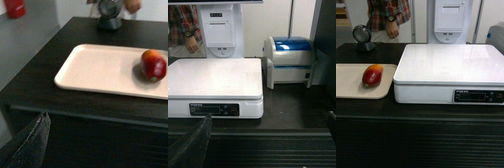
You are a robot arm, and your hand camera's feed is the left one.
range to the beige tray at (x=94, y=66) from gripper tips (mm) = 420
